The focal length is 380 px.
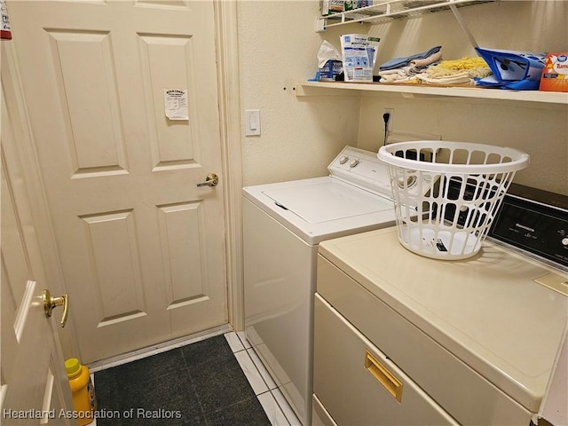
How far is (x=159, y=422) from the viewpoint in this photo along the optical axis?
165cm

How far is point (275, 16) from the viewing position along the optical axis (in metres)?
1.81

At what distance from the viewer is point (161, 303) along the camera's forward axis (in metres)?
2.06

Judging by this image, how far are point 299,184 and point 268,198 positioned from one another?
28 centimetres

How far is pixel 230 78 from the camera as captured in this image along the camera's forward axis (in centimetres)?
179

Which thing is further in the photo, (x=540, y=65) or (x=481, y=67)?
(x=481, y=67)

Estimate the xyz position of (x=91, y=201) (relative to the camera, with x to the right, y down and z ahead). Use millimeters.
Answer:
(-884, -51, 1740)

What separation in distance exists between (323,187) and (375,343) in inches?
37.7

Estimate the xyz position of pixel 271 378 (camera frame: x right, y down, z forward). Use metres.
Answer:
(-0.07, 0.84, 1.92)

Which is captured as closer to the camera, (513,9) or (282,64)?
(513,9)

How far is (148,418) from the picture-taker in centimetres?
167

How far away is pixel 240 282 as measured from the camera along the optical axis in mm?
2154

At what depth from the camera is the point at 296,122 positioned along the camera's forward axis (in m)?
2.02

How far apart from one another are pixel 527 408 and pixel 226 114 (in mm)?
1596

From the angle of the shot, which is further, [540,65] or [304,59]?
[304,59]

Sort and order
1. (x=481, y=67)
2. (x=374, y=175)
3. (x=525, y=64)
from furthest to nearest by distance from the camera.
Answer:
(x=374, y=175) → (x=481, y=67) → (x=525, y=64)

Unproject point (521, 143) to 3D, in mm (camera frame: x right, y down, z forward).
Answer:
(862, -253, 1374)

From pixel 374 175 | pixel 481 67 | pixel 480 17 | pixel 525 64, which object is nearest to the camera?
pixel 525 64

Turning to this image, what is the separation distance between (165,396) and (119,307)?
19.9 inches

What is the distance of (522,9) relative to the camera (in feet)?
4.28

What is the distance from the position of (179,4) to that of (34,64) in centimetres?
64

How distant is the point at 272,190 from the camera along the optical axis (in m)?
1.88

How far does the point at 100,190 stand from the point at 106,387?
957 millimetres
